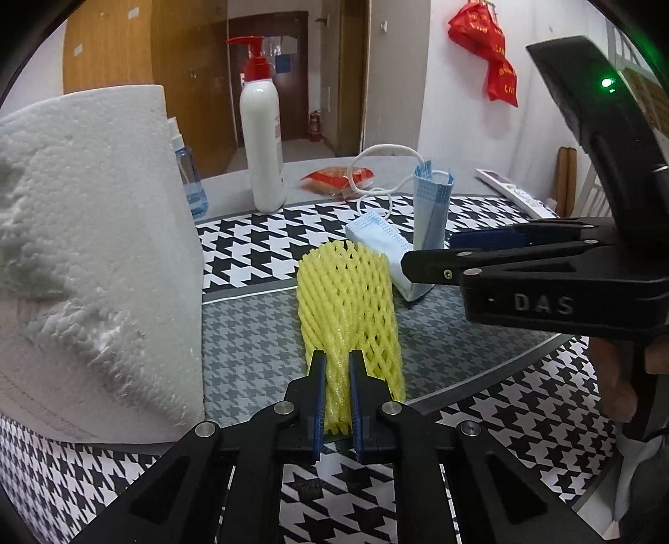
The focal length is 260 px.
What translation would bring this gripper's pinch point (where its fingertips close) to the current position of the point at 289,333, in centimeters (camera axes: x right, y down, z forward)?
(-3.1, -0.7, 3.4)

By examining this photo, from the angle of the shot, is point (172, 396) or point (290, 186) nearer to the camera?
point (172, 396)

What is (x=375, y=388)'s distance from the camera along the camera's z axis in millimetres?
90

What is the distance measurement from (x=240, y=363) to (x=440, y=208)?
0.149m

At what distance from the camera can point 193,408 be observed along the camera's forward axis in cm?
10.8

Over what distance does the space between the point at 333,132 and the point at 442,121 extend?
190.3 cm

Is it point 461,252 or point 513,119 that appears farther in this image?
point 513,119

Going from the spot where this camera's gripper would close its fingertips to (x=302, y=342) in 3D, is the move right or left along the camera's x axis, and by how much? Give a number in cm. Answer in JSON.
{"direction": "left", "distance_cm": 2.2}

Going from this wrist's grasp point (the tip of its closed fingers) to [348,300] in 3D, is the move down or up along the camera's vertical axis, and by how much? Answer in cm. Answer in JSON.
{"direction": "up", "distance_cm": 2.9}

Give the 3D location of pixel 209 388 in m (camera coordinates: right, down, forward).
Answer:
(-0.077, 0.059, 0.135)

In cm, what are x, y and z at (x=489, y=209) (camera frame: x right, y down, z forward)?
(21.2, -11.4, 30.0)

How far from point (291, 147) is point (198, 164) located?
5.839 feet

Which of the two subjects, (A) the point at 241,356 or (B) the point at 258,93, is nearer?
(A) the point at 241,356

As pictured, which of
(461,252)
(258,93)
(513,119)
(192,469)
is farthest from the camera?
(513,119)

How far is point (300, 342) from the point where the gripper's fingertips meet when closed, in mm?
37

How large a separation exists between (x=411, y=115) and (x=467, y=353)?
4.515 ft

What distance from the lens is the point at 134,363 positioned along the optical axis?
0.068m

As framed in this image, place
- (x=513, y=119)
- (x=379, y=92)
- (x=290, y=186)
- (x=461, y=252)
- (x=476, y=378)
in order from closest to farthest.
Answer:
(x=461, y=252) → (x=476, y=378) → (x=290, y=186) → (x=513, y=119) → (x=379, y=92)

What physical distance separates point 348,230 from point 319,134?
3.504 m

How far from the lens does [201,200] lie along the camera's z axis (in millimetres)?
271

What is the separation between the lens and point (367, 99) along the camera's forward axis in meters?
1.525

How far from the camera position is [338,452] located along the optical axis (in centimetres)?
11.3

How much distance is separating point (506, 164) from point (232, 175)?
5.524 feet

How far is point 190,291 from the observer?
0.149 metres

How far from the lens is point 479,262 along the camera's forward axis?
96mm

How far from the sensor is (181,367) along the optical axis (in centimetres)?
10.9

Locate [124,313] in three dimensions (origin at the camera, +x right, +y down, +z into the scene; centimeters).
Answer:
(-7.9, 0.8, 7.1)
